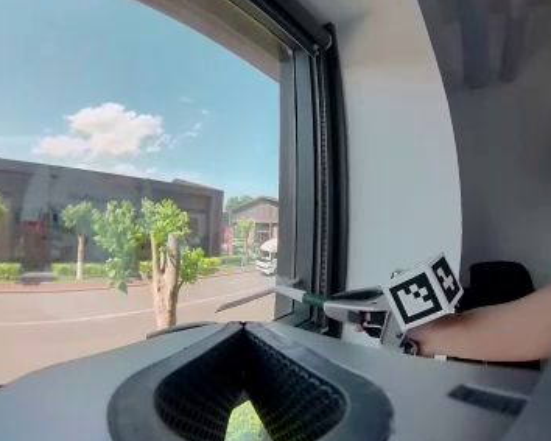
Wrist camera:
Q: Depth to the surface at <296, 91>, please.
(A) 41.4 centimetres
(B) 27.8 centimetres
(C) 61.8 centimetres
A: (C)
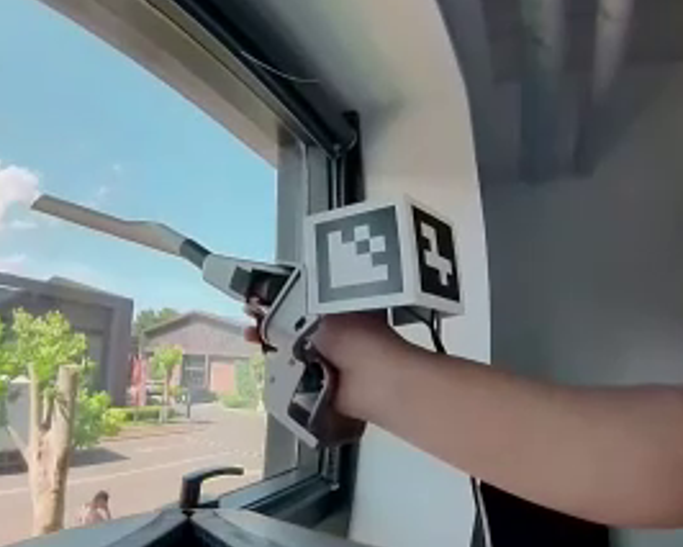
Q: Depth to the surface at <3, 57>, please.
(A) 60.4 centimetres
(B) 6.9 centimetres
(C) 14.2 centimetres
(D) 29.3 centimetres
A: (D)
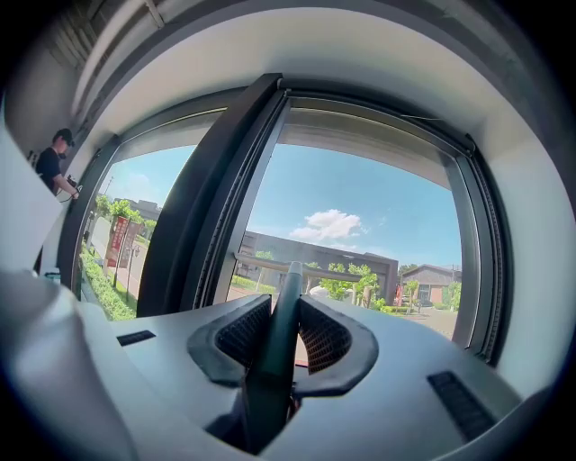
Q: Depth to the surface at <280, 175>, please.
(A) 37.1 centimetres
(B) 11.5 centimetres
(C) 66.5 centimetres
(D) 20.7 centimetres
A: (A)
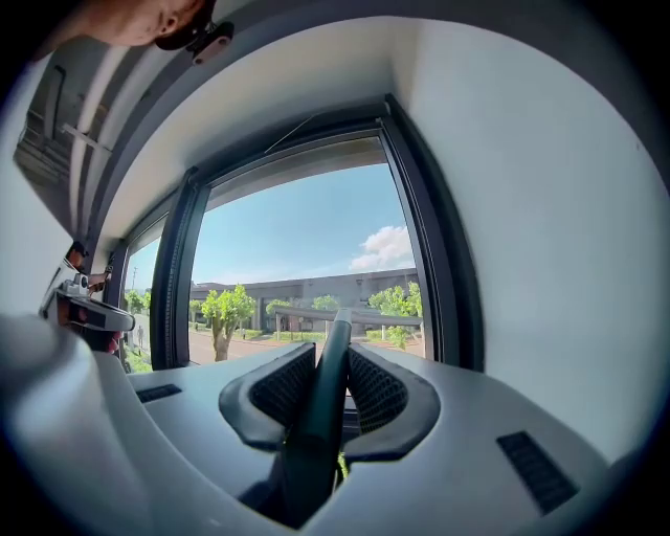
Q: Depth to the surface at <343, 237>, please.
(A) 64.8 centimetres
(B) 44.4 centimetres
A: (B)
